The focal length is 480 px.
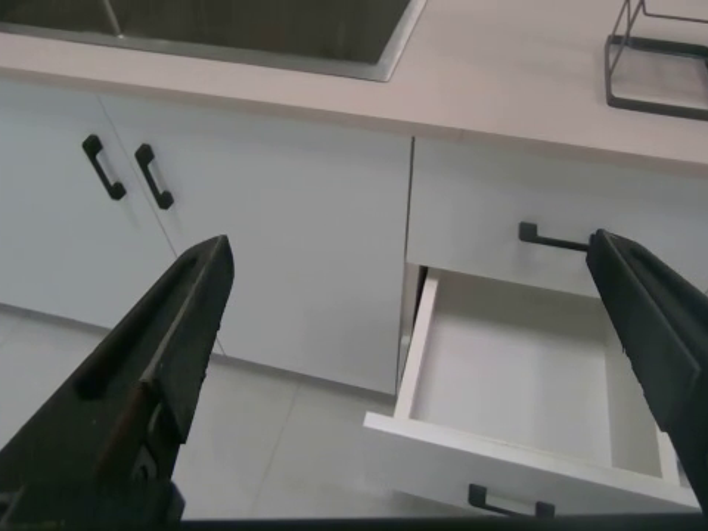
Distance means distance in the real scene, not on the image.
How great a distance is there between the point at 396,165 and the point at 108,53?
37.2 centimetres

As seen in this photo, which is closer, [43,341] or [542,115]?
[542,115]

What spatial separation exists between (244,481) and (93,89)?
0.814m

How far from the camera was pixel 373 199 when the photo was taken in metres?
0.620

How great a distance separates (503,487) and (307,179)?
1.468 ft

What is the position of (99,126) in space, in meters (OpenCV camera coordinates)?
(-0.326, -0.179, 0.646)

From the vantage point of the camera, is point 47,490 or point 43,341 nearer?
point 47,490

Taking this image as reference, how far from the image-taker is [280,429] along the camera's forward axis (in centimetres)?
111.4

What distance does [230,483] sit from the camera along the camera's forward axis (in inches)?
41.29

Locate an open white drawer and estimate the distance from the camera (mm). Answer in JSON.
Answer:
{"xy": [527, 385], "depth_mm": 766}

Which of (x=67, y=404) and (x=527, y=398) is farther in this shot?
(x=527, y=398)

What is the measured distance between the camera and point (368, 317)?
2.752 feet

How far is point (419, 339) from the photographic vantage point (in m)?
0.659

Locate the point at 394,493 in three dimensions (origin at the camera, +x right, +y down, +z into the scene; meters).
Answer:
(0.084, 0.476, 1.019)

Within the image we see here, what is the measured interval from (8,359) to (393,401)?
3.156 feet

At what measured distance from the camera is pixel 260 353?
1.061 metres

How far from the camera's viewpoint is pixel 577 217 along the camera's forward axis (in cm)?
55.6

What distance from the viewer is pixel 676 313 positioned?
0.316 ft
